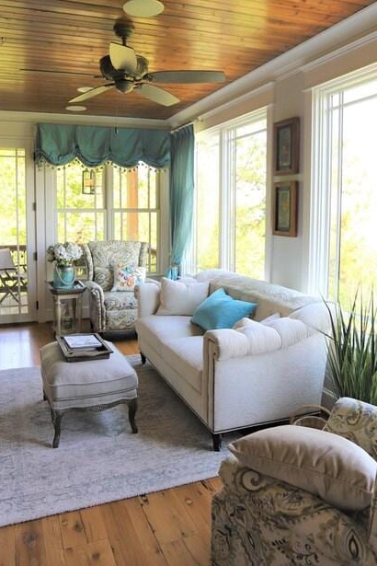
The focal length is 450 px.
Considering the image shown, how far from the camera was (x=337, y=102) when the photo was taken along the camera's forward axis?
10.7 feet

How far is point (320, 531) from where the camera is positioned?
1.33 metres

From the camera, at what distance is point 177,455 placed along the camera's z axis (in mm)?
2799

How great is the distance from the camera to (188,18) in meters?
2.86

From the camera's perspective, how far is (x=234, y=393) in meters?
2.79

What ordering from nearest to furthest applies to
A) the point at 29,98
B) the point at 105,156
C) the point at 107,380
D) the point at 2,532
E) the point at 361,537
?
the point at 361,537
the point at 2,532
the point at 107,380
the point at 29,98
the point at 105,156

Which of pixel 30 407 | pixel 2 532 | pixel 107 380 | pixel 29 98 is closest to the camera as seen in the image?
pixel 2 532

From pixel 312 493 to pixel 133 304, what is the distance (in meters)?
3.83

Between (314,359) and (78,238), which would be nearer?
(314,359)

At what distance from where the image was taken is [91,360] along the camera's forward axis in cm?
295

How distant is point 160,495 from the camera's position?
7.98 ft

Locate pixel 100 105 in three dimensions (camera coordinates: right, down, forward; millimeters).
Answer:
(-1037, -2096, 5123)

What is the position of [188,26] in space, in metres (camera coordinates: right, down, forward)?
(0.00, -1.78, 2.98)

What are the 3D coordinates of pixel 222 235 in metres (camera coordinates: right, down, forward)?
(0.37, -0.54, 4.99)

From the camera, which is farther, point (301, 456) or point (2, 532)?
point (2, 532)

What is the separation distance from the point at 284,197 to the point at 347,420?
2321mm

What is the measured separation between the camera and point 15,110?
538 cm

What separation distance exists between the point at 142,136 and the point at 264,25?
3.08 meters

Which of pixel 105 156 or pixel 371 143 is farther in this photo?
pixel 105 156

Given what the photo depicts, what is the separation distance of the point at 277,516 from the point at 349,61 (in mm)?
2802

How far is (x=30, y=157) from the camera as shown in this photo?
560cm

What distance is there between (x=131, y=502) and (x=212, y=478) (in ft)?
1.57

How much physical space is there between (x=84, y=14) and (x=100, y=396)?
2.41m
